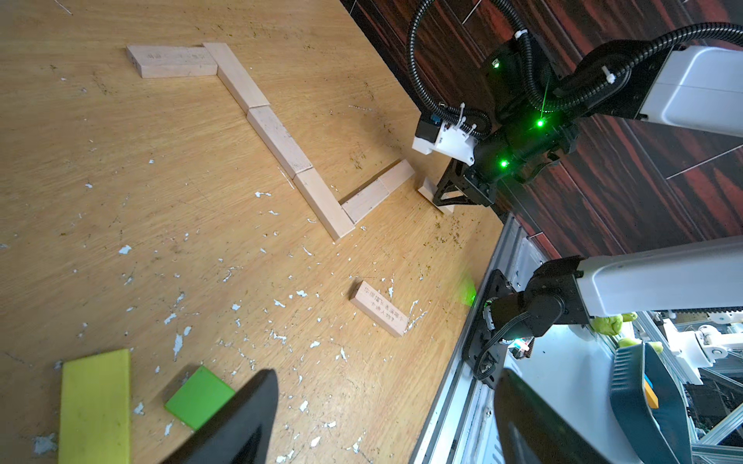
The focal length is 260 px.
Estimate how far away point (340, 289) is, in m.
0.30
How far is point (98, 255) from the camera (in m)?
0.20
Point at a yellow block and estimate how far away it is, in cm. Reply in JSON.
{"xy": [94, 414], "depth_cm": 15.8}
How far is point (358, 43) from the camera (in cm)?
55.1
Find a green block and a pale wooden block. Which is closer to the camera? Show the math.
Green block: pixel (205, 393), depth ≈ 19.0 cm
Pale wooden block: pixel (158, 62), depth ≈ 26.8 cm
Compare the depths: 19.0 < 26.8
Closer to the camera: green block
